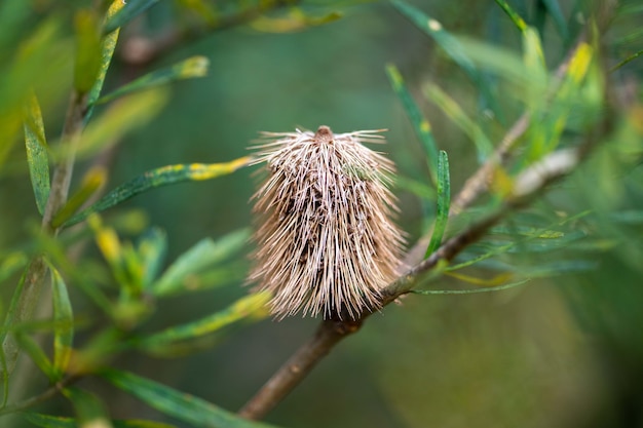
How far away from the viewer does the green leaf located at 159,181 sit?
36.9 cm
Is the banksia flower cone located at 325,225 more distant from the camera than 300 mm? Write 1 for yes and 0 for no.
1
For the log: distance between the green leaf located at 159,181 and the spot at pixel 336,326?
9.0 cm
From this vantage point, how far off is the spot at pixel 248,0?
53.2 cm
